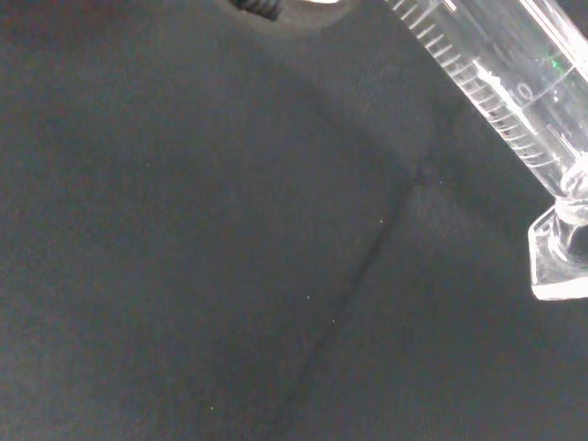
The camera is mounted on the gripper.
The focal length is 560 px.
[INFO] pixel (287, 147) depth (from camera): 284 millimetres.
[INFO] camera range to pixel (274, 39): 285 millimetres.
[INFO] pixel (104, 197) camera depth: 254 millimetres.
[INFO] camera depth of pixel (147, 384): 256 millimetres.
[INFO] pixel (84, 42)-to-pixel (527, 363) depth gap: 70 millimetres.
[INFO] camera depth of pixel (322, 175): 290 millimetres.
[INFO] range pixel (147, 384) to pixel (84, 42): 156 millimetres.
